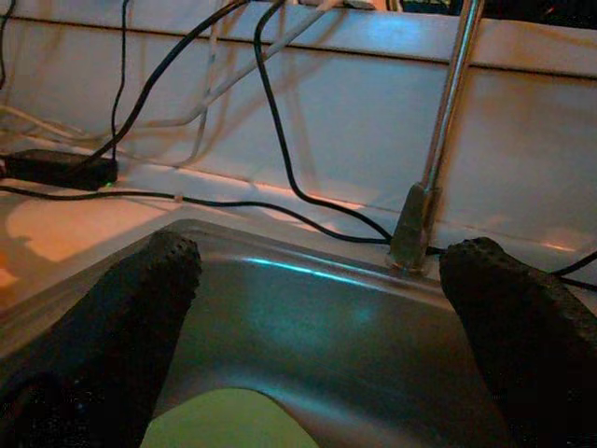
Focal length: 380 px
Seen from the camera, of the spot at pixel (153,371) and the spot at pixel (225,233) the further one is the spot at pixel (225,233).
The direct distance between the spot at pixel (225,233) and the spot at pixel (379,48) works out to 25 centimetres.
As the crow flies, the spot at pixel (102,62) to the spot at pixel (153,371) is 50 centimetres.
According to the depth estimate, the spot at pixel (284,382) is 41 centimetres from the camera.
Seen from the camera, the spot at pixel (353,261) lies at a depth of 39 centimetres.
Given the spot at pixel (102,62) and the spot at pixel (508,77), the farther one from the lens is the spot at pixel (102,62).
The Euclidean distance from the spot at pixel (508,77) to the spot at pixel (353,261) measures 22 centimetres.
